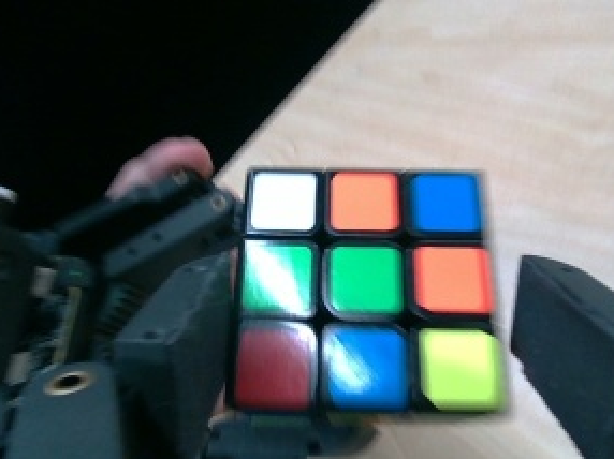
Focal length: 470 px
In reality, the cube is forty-seven millimetres wide.
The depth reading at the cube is eighty-five millimetres.
